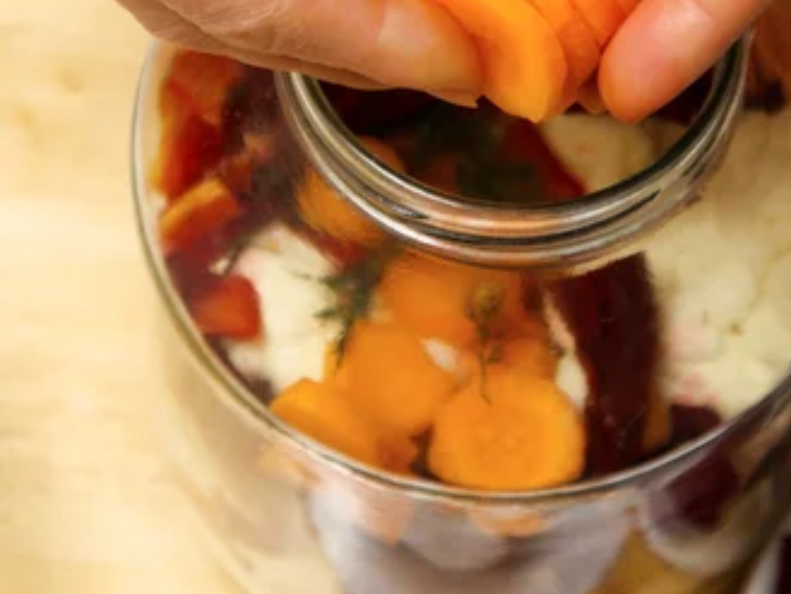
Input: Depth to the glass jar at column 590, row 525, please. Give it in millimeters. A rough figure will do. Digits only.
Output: 517
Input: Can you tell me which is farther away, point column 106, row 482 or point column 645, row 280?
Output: point column 106, row 482
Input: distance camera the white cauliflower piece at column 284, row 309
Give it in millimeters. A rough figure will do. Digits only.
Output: 506
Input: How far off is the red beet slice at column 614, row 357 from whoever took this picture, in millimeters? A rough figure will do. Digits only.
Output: 500
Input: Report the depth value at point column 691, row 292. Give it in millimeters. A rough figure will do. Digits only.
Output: 509
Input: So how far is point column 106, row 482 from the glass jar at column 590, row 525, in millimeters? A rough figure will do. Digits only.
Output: 130
